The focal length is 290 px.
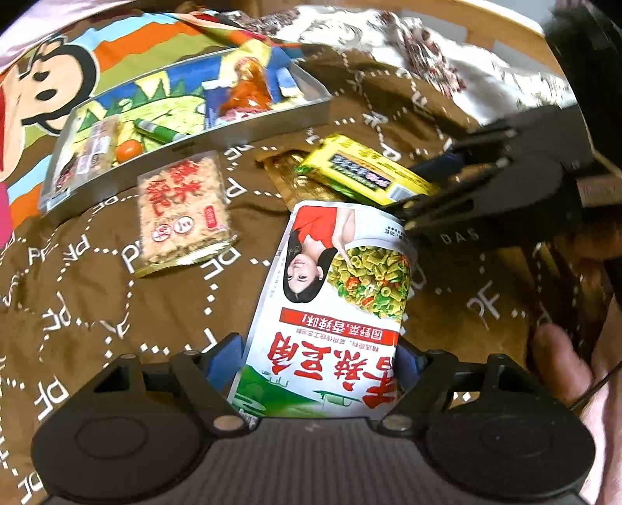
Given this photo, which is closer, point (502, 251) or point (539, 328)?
point (539, 328)

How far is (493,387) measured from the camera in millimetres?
66

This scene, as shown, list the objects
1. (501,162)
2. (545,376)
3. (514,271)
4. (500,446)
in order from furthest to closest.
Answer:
(514,271)
(545,376)
(501,162)
(500,446)

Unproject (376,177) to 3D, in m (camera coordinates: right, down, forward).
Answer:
(0.048, -0.070, 0.210)

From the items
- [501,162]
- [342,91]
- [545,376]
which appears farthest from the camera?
[342,91]

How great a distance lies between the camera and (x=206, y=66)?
36.6 centimetres

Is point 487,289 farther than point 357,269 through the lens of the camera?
Yes

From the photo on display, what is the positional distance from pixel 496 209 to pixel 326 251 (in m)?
0.089

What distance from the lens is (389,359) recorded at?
12.7 cm

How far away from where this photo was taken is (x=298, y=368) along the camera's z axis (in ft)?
0.435

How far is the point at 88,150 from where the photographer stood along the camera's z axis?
240 millimetres

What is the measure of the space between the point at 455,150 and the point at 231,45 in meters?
0.476

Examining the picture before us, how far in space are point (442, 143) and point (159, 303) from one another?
28.9 cm

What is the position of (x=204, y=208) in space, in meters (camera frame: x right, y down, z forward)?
(-0.084, -0.047, 0.207)

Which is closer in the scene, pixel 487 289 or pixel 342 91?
pixel 487 289

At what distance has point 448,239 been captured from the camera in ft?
0.396

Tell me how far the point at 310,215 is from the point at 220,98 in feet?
0.881

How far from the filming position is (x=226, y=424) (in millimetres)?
58

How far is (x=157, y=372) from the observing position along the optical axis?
8.2 centimetres

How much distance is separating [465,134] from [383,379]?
0.246 m

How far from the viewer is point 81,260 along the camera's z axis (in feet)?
0.609

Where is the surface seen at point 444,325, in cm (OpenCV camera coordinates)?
(8.8, 3.8, 17.7)

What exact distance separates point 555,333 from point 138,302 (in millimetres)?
300
